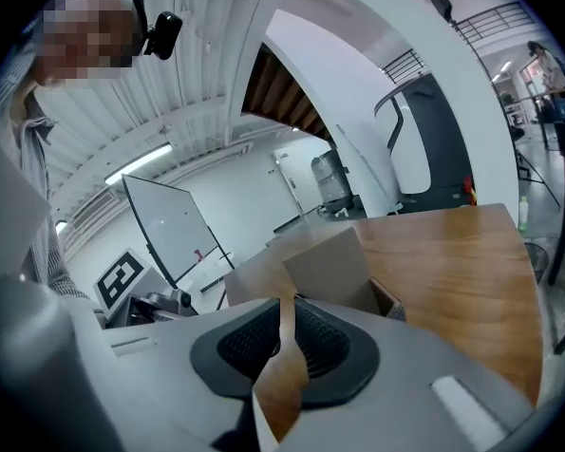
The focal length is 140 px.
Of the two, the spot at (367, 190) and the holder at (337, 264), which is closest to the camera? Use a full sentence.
Between the spot at (367, 190) and the holder at (337, 264), the one more in the foreground is the holder at (337, 264).
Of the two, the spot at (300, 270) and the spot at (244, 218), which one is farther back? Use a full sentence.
In terms of distance to the camera, between the spot at (300, 270) and the spot at (244, 218) the larger belongs to the spot at (244, 218).
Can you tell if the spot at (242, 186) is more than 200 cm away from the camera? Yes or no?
Yes.
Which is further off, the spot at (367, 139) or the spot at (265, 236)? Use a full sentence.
Between the spot at (265, 236) and the spot at (367, 139), the one that lies farther from the camera is the spot at (265, 236).
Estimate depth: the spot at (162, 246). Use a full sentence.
The spot at (162, 246) sits 88.9 cm from the camera.
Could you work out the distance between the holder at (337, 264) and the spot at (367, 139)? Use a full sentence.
Between the holder at (337, 264) and the spot at (367, 139), the distance is 146.3 cm.
